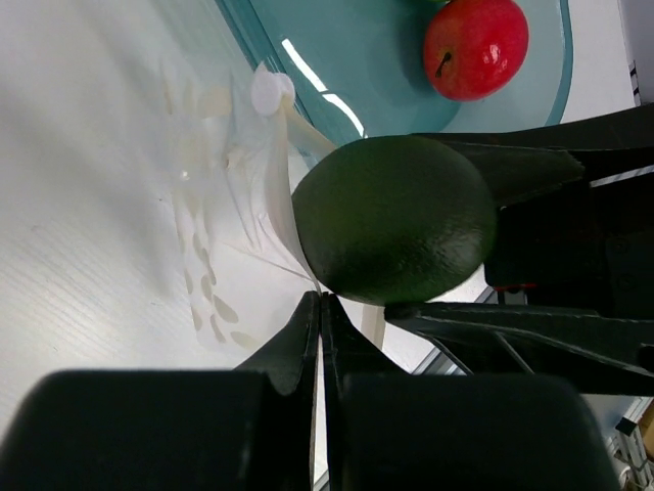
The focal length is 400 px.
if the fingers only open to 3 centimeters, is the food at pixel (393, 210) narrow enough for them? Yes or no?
no
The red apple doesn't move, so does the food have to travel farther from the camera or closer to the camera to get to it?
farther
